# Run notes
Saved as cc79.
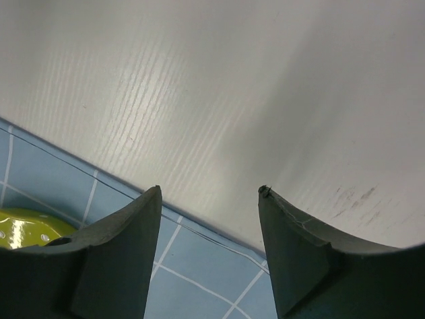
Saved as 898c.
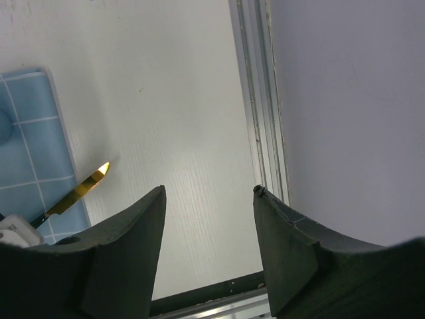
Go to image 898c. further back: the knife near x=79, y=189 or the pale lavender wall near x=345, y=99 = knife
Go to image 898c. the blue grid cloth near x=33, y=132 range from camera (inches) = 13.6
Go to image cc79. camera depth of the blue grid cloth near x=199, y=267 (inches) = 9.5
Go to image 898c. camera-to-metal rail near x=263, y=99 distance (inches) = 16.6
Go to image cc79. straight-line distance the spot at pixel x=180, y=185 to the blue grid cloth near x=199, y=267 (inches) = 3.2
